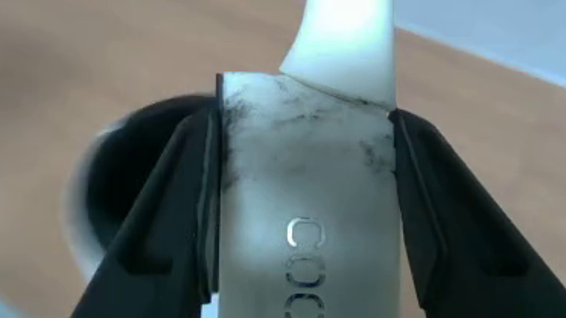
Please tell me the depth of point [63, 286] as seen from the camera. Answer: roughly 0.462 meters
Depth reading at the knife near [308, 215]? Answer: roughly 0.121 meters
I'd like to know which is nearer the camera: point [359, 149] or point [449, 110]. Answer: point [359, 149]
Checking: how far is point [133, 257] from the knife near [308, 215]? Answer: roughly 0.048 meters
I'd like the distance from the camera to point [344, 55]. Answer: roughly 0.128 meters
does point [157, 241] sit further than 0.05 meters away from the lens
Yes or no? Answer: yes
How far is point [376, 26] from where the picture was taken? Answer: roughly 0.131 meters
